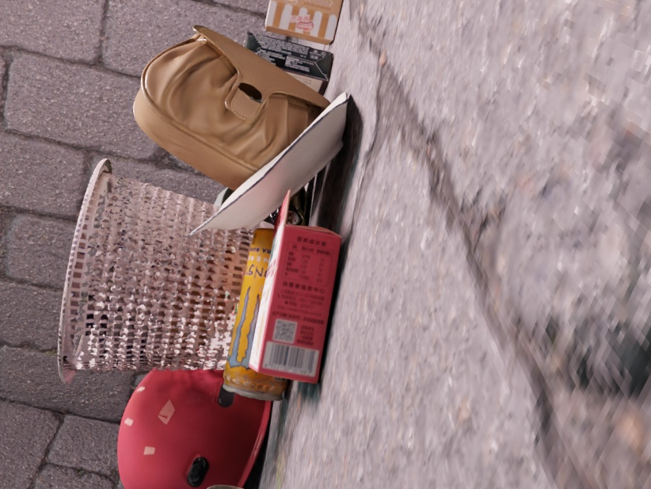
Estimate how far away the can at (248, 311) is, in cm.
64.8
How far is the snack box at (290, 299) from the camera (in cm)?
54.3
